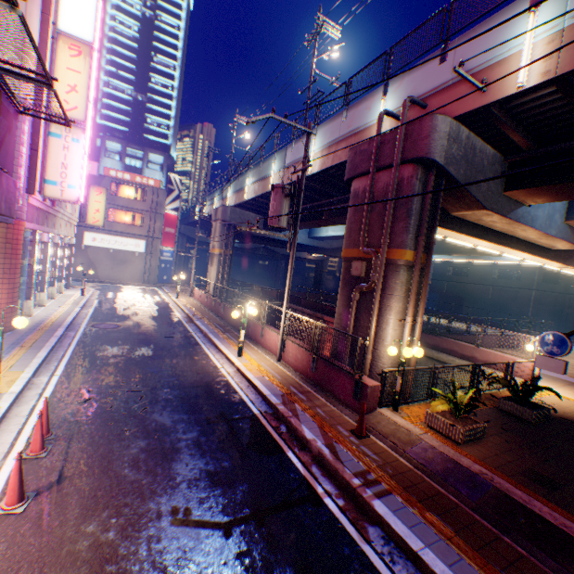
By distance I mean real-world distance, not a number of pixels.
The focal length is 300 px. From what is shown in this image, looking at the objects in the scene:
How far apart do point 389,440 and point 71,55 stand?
62.4ft

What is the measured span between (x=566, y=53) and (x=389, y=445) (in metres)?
10.2

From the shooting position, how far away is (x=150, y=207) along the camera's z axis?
36.0 meters

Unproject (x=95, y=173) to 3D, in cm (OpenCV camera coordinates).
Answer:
(-2115, -1250, 3280)

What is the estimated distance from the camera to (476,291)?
156ft

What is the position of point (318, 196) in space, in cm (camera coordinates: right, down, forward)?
(219, -631, 2054)

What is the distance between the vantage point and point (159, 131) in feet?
197

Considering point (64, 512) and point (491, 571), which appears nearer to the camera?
point (491, 571)

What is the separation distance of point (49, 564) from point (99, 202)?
26883mm

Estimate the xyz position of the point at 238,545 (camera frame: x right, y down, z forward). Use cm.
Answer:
(-71, 384, 441)

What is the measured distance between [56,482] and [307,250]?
3113 centimetres

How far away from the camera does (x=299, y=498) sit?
18.0 feet

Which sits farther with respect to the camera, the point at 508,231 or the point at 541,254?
the point at 541,254

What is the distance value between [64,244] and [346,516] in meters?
25.1

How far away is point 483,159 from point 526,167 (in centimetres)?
143

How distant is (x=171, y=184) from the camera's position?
37.4 m

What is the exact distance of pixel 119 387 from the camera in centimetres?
894

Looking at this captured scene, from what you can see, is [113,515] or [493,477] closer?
[113,515]

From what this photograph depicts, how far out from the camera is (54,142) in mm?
12873

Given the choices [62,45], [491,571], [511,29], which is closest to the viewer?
[491,571]

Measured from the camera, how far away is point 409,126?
31.6 feet

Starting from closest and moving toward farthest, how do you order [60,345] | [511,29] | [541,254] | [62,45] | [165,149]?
[511,29] < [60,345] < [62,45] < [541,254] < [165,149]

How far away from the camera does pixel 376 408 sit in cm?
874
